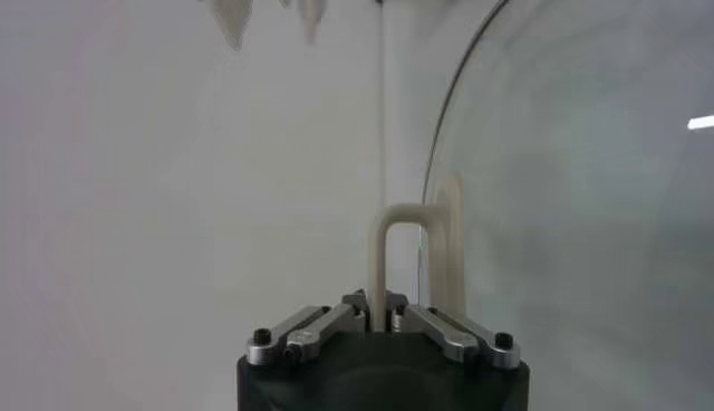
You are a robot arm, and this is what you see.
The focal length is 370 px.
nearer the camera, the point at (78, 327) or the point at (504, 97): the point at (504, 97)
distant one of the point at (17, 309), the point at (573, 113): the point at (17, 309)
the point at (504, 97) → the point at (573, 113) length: 80 mm
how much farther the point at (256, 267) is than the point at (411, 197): 80 mm
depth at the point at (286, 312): 608 mm
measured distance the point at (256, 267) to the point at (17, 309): 376 mm
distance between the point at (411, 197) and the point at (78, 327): 564 mm
